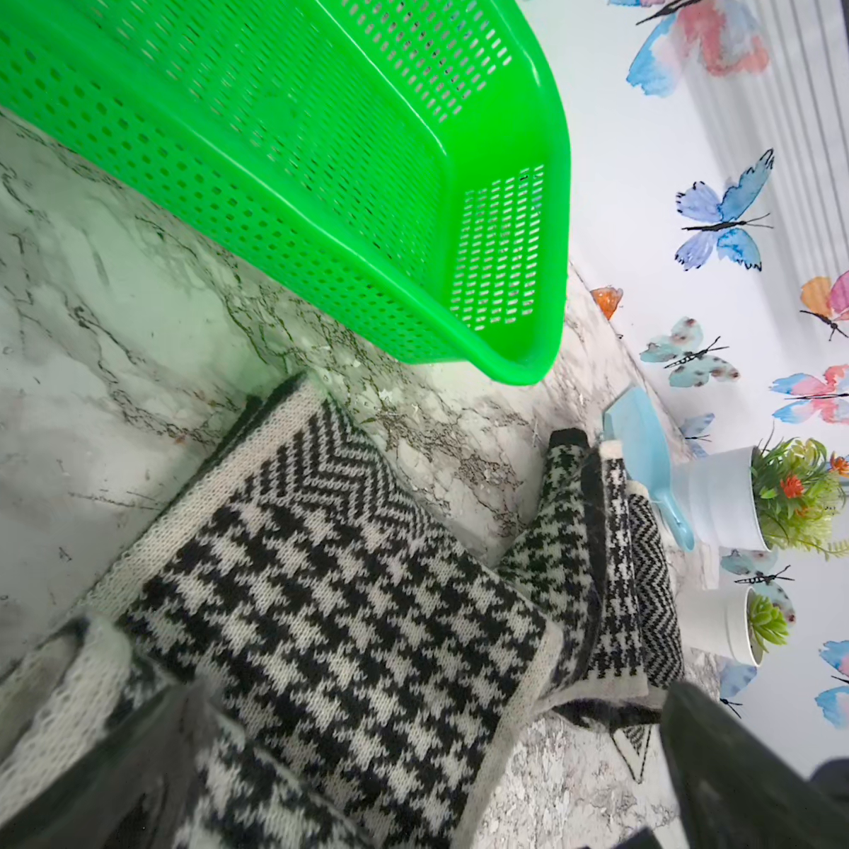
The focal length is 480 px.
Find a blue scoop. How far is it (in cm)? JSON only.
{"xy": [632, 422], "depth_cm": 61.5}
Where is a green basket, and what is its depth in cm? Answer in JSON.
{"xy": [354, 136], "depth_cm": 33.4}
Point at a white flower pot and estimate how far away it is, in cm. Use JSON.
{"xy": [712, 482], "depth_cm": 61.5}
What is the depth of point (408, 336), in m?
0.28
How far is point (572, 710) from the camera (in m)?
0.41
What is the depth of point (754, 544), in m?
0.59
